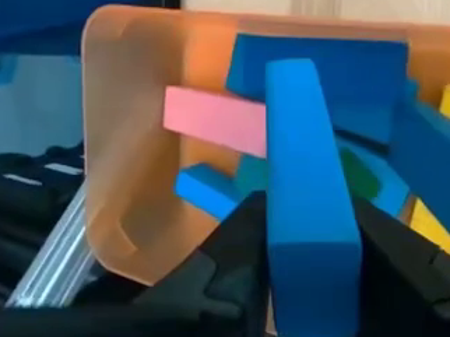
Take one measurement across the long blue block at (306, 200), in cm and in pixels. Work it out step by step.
Actual size ≈ 1.5 cm
Edge pixels: (267, 201), (349, 200)
Apparent size = √((349 - 267)² + (201 - 200)²) = 82 px
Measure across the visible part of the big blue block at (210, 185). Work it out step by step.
Actual size ≈ 2.2 cm
Edge pixels: (197, 207), (219, 172)
Apparent size = √((219 - 197)² + (207 - 172)²) = 41 px
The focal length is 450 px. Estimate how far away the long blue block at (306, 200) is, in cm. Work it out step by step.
Distance = focal length · actual size / apparent size = 450 · 1.5 / 82 = 8.2 cm
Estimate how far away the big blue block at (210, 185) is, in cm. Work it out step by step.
Distance = focal length · actual size / apparent size = 450 · 2.2 / 41 = 24.1 cm
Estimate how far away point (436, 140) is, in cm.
15.4
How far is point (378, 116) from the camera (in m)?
0.193
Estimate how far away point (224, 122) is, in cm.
22.2
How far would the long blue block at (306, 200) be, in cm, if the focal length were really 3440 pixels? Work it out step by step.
Distance = focal length · actual size / apparent size = 3440 · 1.5 / 82 = 62.9 cm
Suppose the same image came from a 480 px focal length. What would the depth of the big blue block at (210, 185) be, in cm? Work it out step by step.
Distance = focal length · actual size / apparent size = 480 · 2.2 / 41 = 25.8 cm
